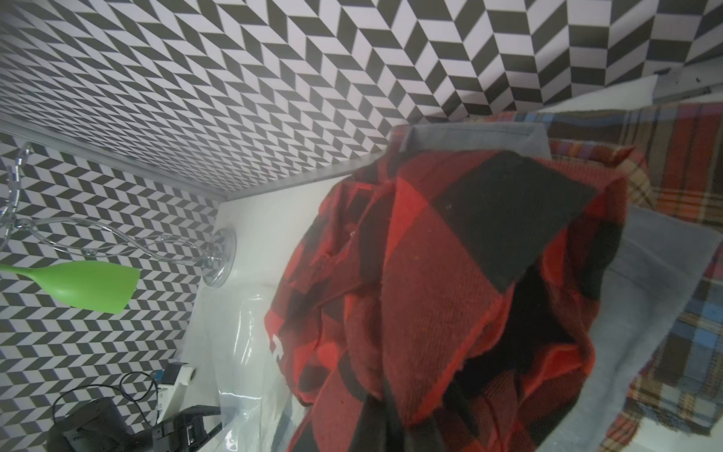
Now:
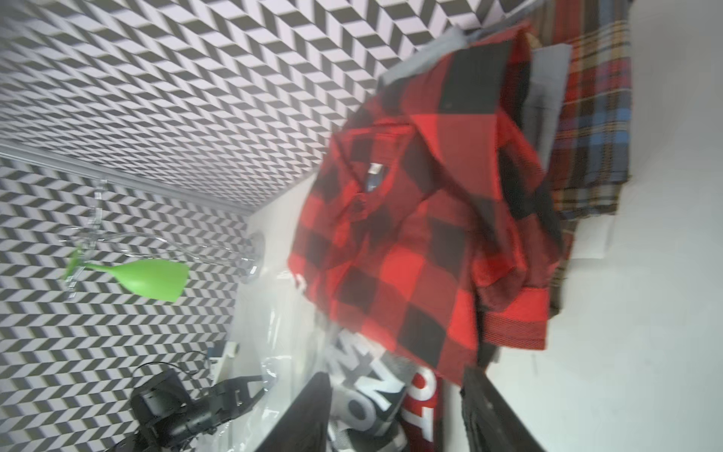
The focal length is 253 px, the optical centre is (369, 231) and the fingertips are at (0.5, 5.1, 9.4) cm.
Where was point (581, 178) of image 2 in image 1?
[672, 376]
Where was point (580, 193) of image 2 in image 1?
[666, 391]
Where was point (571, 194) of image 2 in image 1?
[654, 387]
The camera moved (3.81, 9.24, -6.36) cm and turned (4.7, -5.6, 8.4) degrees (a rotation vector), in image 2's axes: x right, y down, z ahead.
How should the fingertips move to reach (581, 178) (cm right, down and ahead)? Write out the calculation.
In image 1: (672, 376)
Lens distortion: small
With the camera's turn undone = (672, 376) rotated by (-4.7, 5.6, -8.4) degrees = (784, 371)
Disparity in x = 784 - 581 = 203 px
Pixels from centre = 784 - 369 = 415 px
Depth = (focal length * move right - pixels from centre * move ahead) / disparity = (253 * 3.81 - 415 * (-6.36)) / 203 = (963.93 - (-2639.4)) / 203 = 3603.33 / 203 = 17.8 cm
Right of the camera: about 14.9 cm
Down from the camera: about -3.5 cm
From the fingertips = (right, down, depth) - fingertips = (14.9, -3.5, 17.8) - (0.5, 5.1, 9.4) = (14.4, -8.6, 8.4) cm
Between the fingers? no
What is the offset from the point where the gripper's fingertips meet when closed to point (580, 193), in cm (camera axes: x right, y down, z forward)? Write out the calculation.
In image 1: (666, 391)
Lens distortion: small
With the camera's turn undone = (666, 391) rotated by (-4.7, 5.6, -8.4) degrees = (781, 390)
Disparity in x = 781 - 580 = 201 px
Pixels from centre = 781 - 369 = 412 px
Depth = (focal length * move right - pixels from centre * move ahead) / disparity = (253 * 3.81 - 412 * (-6.36)) / 201 = (963.93 - (-2620.32)) / 201 = 3584.25 / 201 = 17.8 cm
Right of the camera: about 14.8 cm
Down from the camera: about -2.5 cm
From the fingertips = (right, down, depth) - fingertips = (14.8, -2.5, 17.8) - (0.5, 5.1, 9.4) = (14.3, -7.6, 8.4) cm
Between the fingers? no
